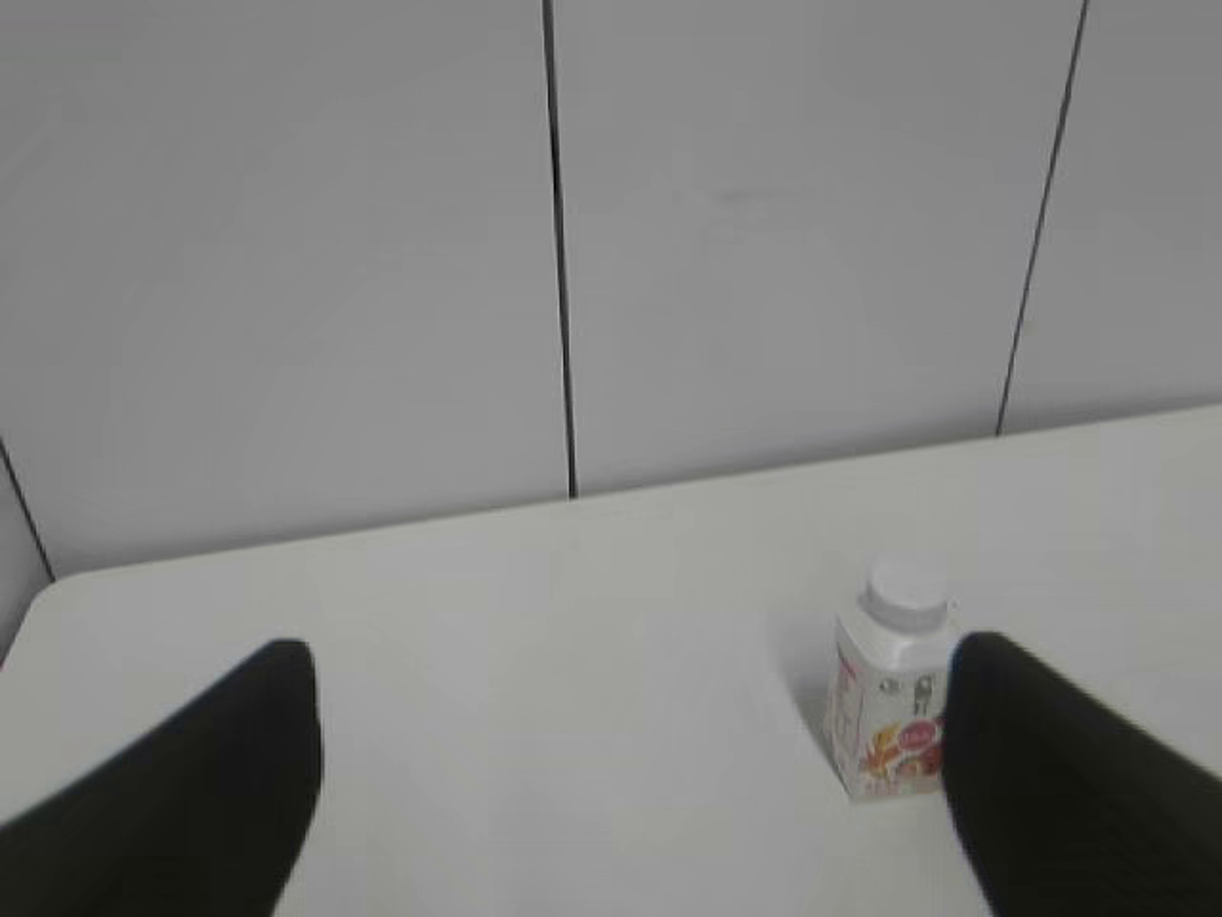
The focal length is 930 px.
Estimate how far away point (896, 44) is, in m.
0.596
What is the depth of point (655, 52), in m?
0.566
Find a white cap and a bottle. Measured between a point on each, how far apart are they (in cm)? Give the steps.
White cap: at (905, 593), depth ≈ 42.0 cm
Bottle: at (898, 635), depth ≈ 41.8 cm
Offset across the image ≈ 1.9 cm
Depth offset = 42.0 - 41.8 = 0.2 cm
Straight-line distance = sqrt(offset across the image^2 + depth offset^2) = sqrt(1.9^2 + 0.2^2) = 1.9 cm
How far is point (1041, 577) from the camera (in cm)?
60.0
